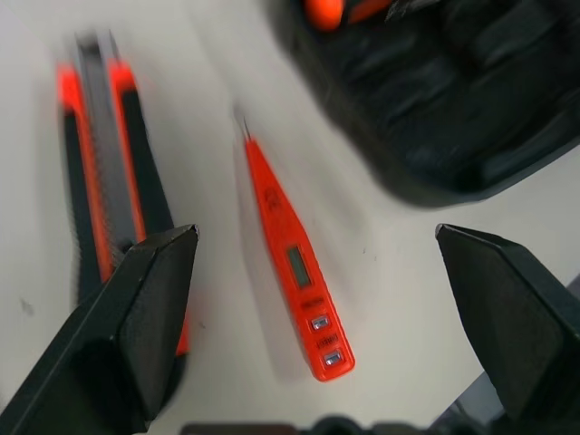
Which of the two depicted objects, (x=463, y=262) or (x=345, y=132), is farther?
(x=345, y=132)

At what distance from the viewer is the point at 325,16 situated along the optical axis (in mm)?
152

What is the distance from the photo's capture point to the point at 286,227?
14.4cm

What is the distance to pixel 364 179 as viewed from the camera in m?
0.16

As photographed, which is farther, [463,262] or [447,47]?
[447,47]

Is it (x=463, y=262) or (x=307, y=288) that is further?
(x=307, y=288)

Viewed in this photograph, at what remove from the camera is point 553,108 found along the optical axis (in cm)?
17.8

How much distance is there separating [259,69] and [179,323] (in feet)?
0.39

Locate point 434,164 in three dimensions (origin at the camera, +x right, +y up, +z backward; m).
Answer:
(0.062, 0.024, -0.154)

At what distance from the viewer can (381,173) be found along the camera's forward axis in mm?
159

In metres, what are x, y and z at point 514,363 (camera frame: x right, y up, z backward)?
(0.044, -0.028, -0.069)

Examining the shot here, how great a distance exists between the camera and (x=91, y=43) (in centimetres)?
14.4

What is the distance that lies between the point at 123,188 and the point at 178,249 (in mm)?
55

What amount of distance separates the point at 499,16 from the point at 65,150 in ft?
0.67

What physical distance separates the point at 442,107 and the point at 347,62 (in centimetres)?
5.0

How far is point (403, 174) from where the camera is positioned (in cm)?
15.3

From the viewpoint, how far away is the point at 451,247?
96 millimetres

